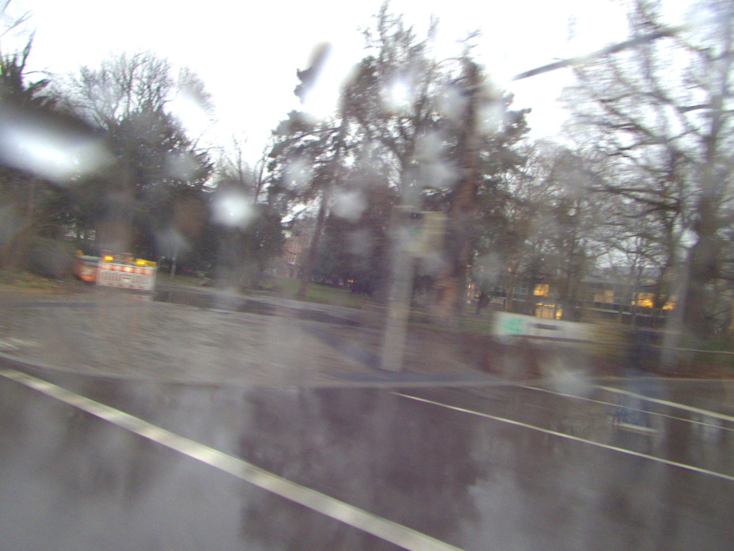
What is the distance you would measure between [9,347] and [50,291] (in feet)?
27.6

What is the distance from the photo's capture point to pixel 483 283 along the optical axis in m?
68.9

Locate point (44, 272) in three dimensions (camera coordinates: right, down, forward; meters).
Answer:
(-11.05, -0.09, 15.84)

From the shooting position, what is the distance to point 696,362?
16334 mm

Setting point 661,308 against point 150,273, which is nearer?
point 150,273

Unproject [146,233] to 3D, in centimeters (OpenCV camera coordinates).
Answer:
(-2131, -392, 4517)

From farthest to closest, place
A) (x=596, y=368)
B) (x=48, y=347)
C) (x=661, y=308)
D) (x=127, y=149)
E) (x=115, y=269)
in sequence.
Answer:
(x=661, y=308) > (x=127, y=149) > (x=115, y=269) > (x=596, y=368) > (x=48, y=347)

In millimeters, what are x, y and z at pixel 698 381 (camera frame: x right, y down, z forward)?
(10059, 3098, 14524)

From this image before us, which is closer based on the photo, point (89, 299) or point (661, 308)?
point (89, 299)

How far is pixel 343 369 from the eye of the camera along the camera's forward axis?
28.9 ft

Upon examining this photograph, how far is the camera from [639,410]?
7.11 m

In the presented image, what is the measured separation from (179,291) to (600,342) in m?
16.5

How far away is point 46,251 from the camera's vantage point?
623 inches

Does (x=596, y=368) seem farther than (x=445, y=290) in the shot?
No

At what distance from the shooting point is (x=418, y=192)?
30.7 feet

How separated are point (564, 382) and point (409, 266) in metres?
4.65

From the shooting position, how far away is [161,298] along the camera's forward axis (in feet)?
66.5

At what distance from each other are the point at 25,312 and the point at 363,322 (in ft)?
43.7

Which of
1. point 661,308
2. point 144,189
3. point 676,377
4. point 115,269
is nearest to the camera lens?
point 676,377

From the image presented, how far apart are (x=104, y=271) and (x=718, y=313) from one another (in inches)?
2123

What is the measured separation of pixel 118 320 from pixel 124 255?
9.61 metres

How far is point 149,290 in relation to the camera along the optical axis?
20.2 metres

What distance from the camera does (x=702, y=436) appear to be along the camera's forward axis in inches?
281
